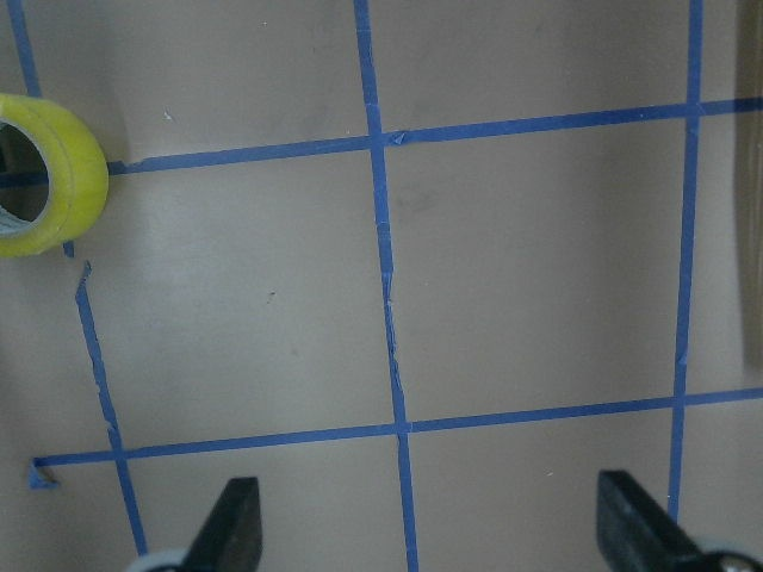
**Question:** Operator here: in the gripper camera, should I jog up or down to aim at the tape at (69, 151)? Tell me briefly.
**Answer:** Shift up.

**Question:** how much to nudge the hand left or right for the tape at (69, 151)
Tell me briefly.
**Answer:** 0.226 m left, more or less.

**Question:** What's the camera's distance to the tape at (69, 151)? Tell me briefly.
**Answer:** Estimated at 0.375 m.

